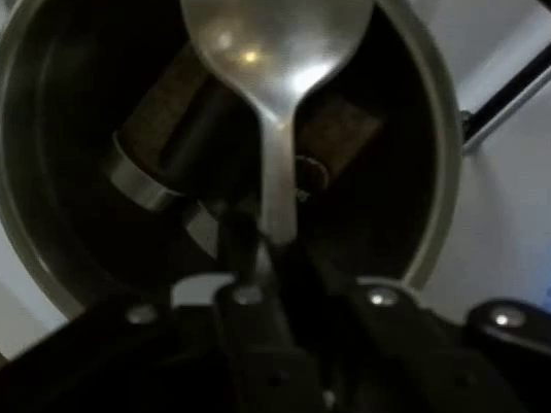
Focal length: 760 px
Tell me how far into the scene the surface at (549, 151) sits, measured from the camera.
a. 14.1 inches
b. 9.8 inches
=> a. 14.1 inches
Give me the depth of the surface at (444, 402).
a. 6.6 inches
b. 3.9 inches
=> b. 3.9 inches
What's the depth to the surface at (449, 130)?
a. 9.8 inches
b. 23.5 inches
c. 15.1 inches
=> a. 9.8 inches
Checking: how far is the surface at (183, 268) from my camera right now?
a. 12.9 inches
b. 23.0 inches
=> a. 12.9 inches
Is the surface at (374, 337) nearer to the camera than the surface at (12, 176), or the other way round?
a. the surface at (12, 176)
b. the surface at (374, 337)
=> b. the surface at (374, 337)
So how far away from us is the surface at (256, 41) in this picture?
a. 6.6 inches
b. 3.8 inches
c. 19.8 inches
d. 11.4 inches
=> a. 6.6 inches
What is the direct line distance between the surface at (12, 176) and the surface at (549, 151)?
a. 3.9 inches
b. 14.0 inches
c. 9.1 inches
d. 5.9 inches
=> c. 9.1 inches
